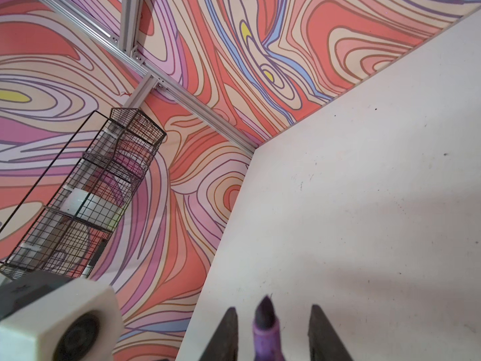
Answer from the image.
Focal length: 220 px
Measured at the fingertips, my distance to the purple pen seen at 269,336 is 1.4 in.
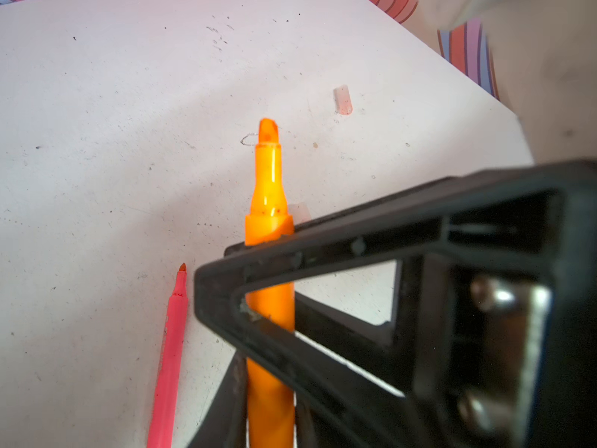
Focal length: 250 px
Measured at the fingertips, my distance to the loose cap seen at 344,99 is 12.6 in.
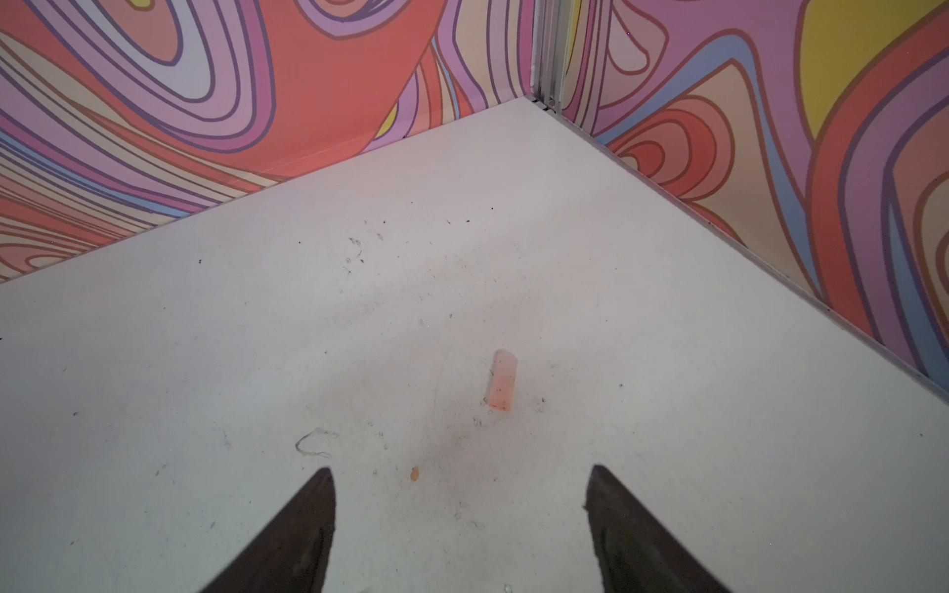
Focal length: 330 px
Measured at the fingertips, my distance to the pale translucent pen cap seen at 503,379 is 6.0 in.
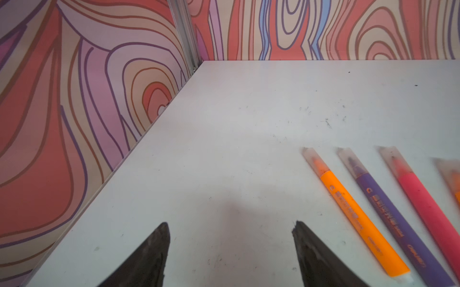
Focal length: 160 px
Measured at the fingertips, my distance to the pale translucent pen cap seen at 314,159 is 6.2 in.
